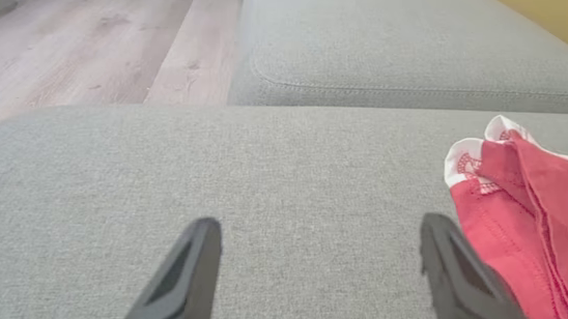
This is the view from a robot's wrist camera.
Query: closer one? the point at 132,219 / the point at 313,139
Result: point at 132,219
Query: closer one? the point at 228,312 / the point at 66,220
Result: point at 228,312
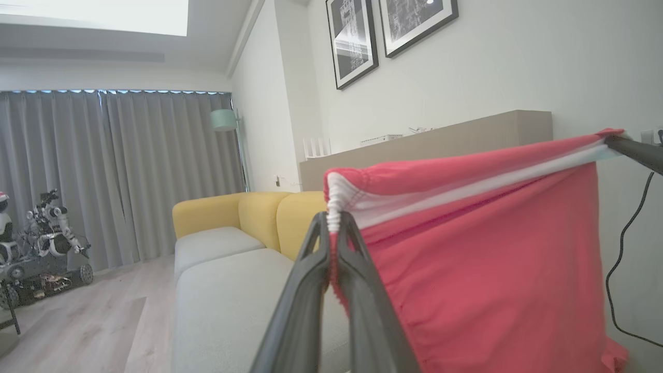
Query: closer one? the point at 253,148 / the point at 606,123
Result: point at 606,123
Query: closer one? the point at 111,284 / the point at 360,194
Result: point at 360,194
